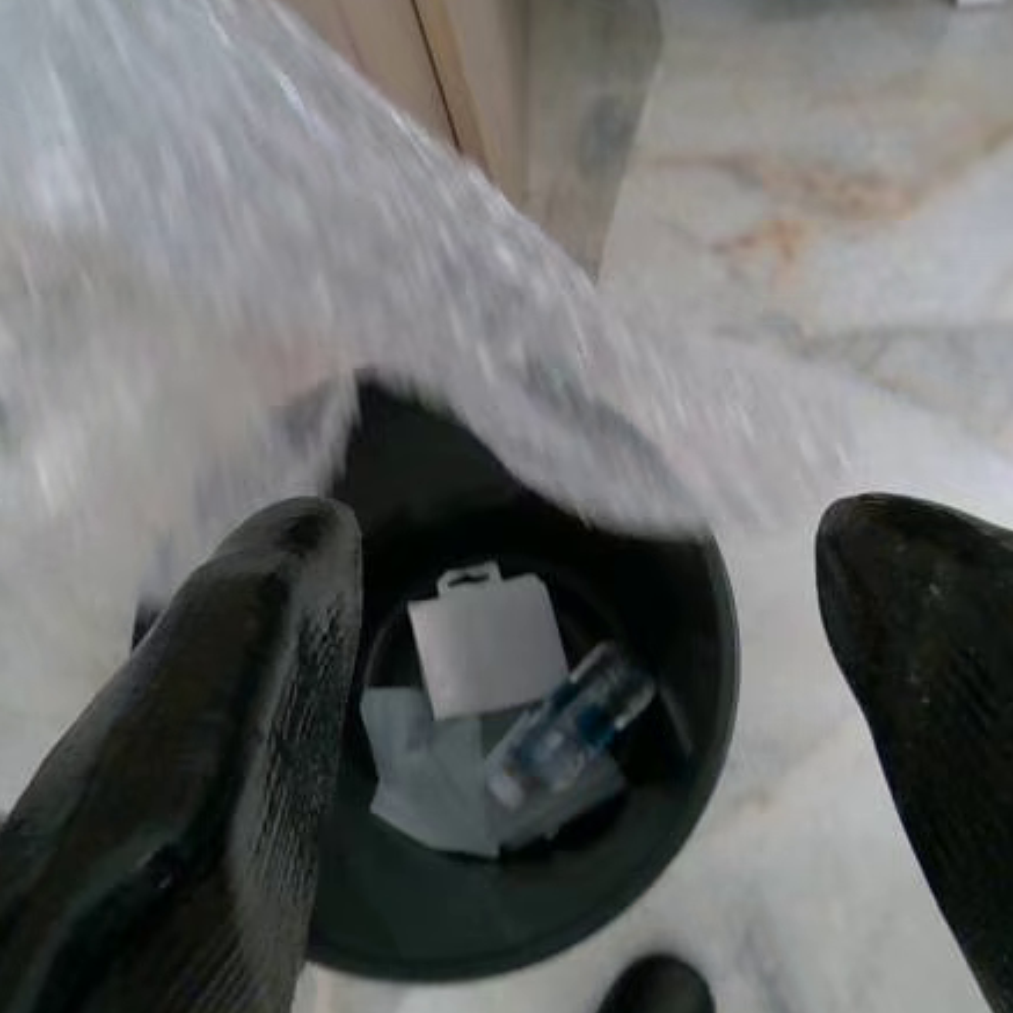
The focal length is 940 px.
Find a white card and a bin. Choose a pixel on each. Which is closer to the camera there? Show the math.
White card: at (469, 636), depth ≈ 68.2 cm
Bin: at (650, 851), depth ≈ 41.1 cm
Depths: 41.1 < 68.2
Closer to the camera: bin
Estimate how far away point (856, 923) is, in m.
0.615
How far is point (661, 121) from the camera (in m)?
0.846
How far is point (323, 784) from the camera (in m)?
0.084
